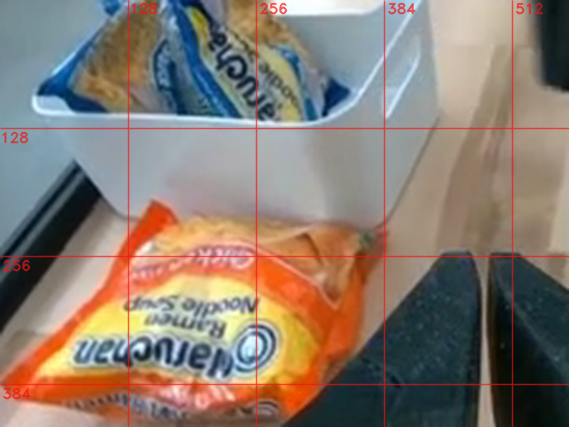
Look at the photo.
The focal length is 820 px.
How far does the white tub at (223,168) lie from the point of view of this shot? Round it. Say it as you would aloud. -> Sixteen inches.
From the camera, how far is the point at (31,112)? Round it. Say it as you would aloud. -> Ninety-seven inches.
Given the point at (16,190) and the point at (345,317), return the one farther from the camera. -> The point at (16,190).
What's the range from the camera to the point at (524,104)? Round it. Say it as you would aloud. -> Eighteen inches.
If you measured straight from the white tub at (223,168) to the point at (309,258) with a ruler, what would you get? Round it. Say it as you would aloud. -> Three inches.
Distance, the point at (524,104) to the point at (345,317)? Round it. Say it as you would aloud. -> Seven inches.
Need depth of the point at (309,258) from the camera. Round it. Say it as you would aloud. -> Fifteen inches.
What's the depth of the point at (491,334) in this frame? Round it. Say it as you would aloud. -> Four inches.
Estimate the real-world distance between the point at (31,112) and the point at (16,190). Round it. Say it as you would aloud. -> Fourteen inches.
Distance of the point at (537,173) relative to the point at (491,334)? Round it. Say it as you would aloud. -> Thirteen inches.
